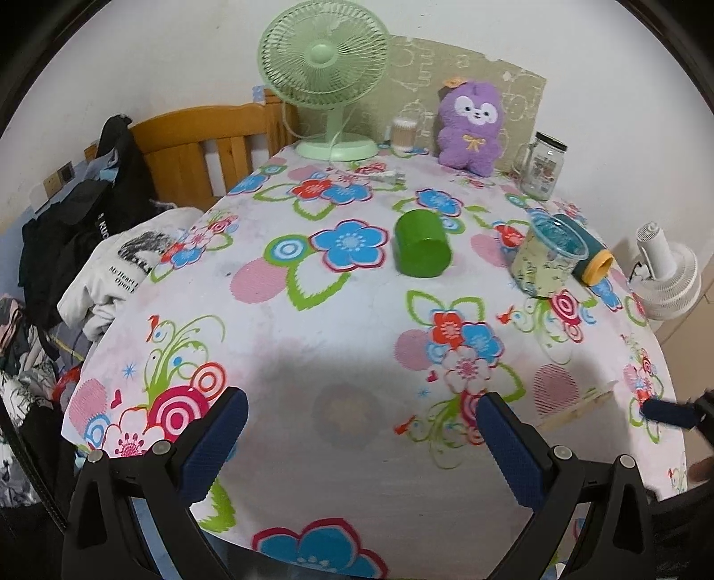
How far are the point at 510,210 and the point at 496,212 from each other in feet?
0.138

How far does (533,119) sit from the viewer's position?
0.428 meters

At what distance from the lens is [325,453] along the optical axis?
0.510 ft

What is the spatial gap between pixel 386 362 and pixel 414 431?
5.5cm

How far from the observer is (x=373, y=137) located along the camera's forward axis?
0.567 m

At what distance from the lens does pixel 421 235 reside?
231mm

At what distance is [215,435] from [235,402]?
0.020m

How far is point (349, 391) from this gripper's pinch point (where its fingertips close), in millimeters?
58

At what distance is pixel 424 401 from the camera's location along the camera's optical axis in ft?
0.597

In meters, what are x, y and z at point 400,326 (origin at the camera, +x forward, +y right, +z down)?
(0.224, 0.033, 0.012)

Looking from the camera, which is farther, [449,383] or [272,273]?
[272,273]

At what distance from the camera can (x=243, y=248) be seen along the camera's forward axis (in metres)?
0.279

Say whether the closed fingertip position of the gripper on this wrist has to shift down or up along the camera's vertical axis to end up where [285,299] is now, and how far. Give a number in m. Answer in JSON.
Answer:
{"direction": "up", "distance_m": 0.046}

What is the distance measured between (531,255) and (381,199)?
218 millimetres

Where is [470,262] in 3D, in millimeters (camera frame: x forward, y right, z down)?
(286, 123, -55)

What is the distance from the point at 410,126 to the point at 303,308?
0.503m

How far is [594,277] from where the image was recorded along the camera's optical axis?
281 mm

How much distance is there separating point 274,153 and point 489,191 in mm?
508

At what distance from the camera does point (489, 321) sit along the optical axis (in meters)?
0.232

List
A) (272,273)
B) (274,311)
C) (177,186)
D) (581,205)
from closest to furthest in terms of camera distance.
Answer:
1. (274,311)
2. (272,273)
3. (581,205)
4. (177,186)

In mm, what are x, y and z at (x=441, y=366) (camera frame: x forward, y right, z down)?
(201, 63, 42)

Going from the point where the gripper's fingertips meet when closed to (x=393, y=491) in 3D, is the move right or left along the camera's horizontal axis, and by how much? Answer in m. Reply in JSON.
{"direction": "right", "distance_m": 0.021}

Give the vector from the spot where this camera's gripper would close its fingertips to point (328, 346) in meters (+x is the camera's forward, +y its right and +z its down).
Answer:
(0.077, -0.023, -0.008)

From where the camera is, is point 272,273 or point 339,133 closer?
point 272,273

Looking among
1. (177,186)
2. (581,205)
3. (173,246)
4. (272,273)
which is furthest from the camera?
(177,186)

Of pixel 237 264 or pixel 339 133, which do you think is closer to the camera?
pixel 237 264

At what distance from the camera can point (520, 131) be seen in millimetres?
465
